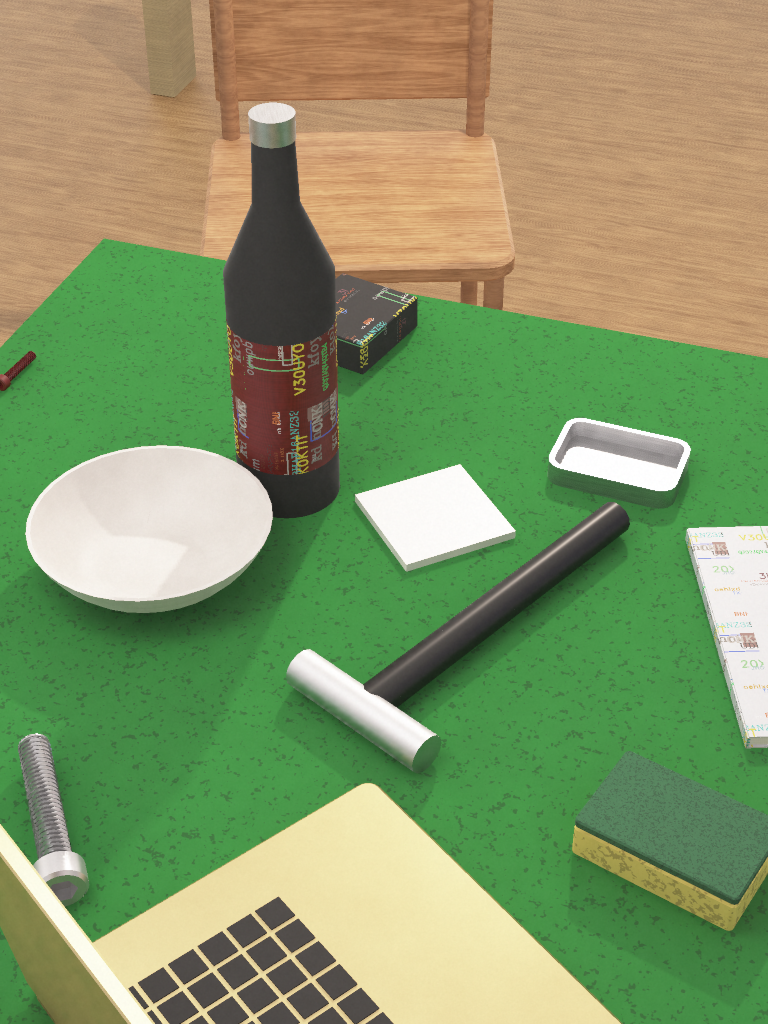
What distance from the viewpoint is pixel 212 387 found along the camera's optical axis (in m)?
1.33

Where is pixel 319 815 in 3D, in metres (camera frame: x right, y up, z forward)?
(-0.038, -0.179, 0.970)

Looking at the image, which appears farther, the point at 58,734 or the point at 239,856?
the point at 58,734

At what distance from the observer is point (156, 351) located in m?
1.38

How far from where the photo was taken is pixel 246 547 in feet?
3.76

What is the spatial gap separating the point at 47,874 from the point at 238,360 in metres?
0.39

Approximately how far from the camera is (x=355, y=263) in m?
2.27

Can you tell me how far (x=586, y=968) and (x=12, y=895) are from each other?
33.6 cm

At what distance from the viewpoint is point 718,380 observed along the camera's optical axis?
4.401 feet

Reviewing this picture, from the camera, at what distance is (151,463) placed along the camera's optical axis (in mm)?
1197

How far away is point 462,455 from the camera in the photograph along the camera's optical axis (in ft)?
4.14

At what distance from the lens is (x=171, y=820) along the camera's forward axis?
0.98 meters

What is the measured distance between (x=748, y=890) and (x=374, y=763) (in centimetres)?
23.9

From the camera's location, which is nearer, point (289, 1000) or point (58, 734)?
point (289, 1000)

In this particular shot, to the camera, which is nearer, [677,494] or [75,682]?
[75,682]

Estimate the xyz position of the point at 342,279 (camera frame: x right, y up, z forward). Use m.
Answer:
(-0.035, 0.199, 1.407)

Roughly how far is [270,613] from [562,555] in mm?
205
